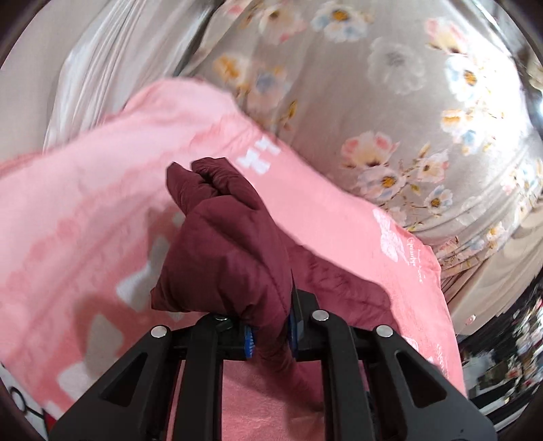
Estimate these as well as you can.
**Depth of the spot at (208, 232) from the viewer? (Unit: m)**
0.087

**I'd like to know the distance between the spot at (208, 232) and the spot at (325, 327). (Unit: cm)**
6.2

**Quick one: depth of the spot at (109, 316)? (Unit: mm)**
163

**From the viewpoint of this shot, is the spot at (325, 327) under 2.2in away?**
nope

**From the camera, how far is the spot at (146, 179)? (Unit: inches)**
13.2

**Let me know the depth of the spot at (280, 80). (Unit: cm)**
59.4

